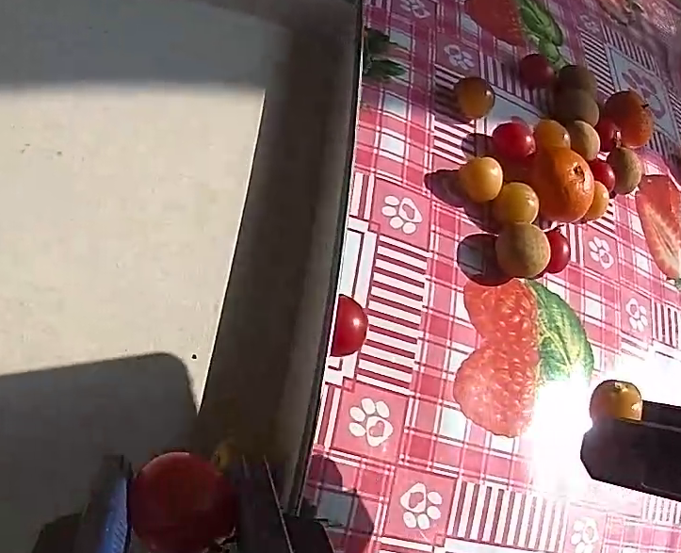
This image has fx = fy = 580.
Would you say the spot at (395, 546) or the spot at (412, 293) is farther from the camera?
The spot at (412, 293) is deeper.

Hey, which is nearer the camera, the spot at (337, 402) or the spot at (603, 466)?
The nearer one is the spot at (603, 466).

What's the distance from my viewpoint to the spot at (416, 192)?
Its depth is about 27.9 cm.

How far away from the viewer does the spot at (272, 398) sit?
I'd say 21.4 cm.

Less than 10 cm between the lens and the spot at (390, 401)?
no

